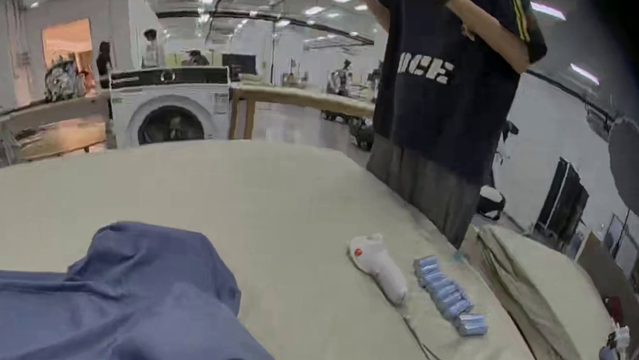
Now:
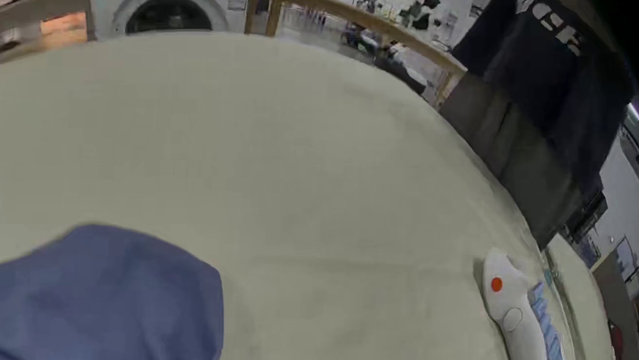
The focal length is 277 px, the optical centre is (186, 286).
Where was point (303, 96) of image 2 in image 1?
[253, 183]
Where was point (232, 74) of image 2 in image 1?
[213, 174]
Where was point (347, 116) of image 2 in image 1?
[280, 190]
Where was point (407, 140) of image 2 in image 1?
[322, 196]
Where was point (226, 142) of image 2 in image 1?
[207, 213]
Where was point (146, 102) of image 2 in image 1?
[165, 194]
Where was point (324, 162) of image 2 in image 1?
[258, 217]
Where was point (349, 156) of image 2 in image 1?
[274, 212]
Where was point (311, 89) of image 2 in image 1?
[260, 177]
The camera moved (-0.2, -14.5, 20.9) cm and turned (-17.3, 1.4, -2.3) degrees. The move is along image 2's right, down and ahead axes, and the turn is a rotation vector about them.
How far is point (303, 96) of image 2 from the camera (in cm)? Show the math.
In image 1: (253, 183)
Lens distortion: too large to triangulate
Depth ~ 28.4 cm
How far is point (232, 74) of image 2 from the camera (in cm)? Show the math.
In image 1: (213, 174)
Lens distortion: too large to triangulate
Depth ~ 30.8 cm
